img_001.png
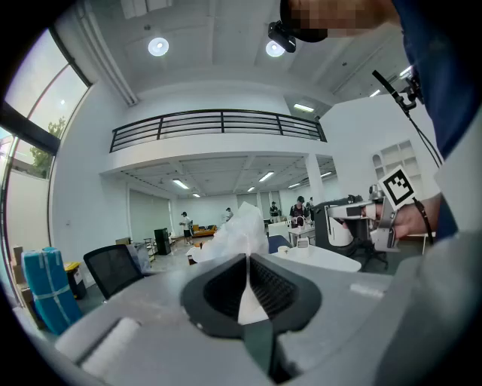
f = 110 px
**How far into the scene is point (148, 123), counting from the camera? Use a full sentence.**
Point (148, 123) has a depth from the camera of 2.07 m.

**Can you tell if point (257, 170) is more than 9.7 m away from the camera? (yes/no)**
No.

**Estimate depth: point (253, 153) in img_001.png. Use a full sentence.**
In camera coordinates, point (253, 153) in img_001.png has a depth of 2.43 m.

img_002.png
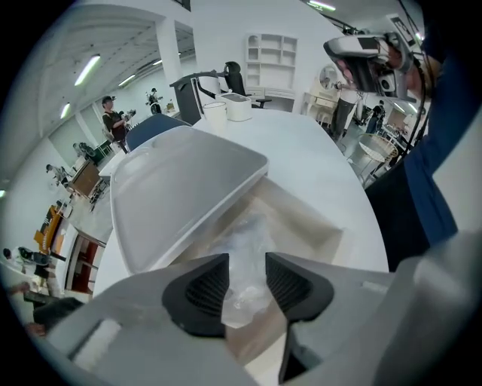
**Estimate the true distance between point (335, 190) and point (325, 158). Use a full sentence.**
The Euclidean distance from point (335, 190) to point (325, 158) measures 0.12 m.

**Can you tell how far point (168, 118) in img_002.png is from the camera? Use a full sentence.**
From the look of it, point (168, 118) in img_002.png is 0.52 m from the camera.

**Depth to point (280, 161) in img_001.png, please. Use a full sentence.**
The depth of point (280, 161) in img_001.png is 3.55 m.

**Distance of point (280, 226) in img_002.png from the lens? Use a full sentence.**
From the lens, point (280, 226) in img_002.png is about 0.18 m away.

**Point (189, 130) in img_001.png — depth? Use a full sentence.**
From the lens, point (189, 130) in img_001.png is about 2.27 m away.

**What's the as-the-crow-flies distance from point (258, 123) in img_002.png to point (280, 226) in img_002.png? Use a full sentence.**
From point (258, 123) in img_002.png to point (280, 226) in img_002.png it is 0.42 m.

